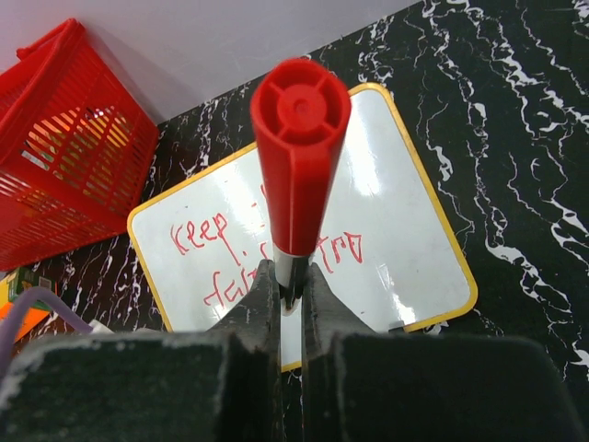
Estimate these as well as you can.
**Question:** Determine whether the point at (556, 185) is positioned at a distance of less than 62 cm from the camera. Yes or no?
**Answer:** Yes.

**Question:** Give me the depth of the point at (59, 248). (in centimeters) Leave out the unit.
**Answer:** 66.6

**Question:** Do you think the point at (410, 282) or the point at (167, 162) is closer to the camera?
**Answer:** point at (410, 282)

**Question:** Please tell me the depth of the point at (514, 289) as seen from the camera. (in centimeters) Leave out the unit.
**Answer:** 31.1

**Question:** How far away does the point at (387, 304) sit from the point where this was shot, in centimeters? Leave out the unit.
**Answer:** 31.2

